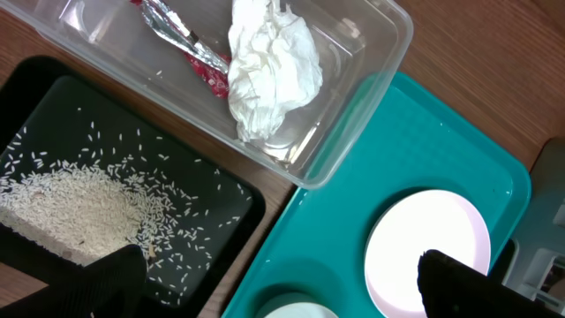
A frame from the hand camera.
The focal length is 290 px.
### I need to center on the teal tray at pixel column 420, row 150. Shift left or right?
right

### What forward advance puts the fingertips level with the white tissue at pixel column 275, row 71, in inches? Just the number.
9.2

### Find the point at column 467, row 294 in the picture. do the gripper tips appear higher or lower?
higher

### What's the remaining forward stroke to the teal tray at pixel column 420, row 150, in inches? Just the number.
11.1

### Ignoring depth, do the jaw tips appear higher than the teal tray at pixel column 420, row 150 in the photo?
no

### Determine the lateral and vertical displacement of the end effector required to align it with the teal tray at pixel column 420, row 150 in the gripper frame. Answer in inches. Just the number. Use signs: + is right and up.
[7.3, -3.4]

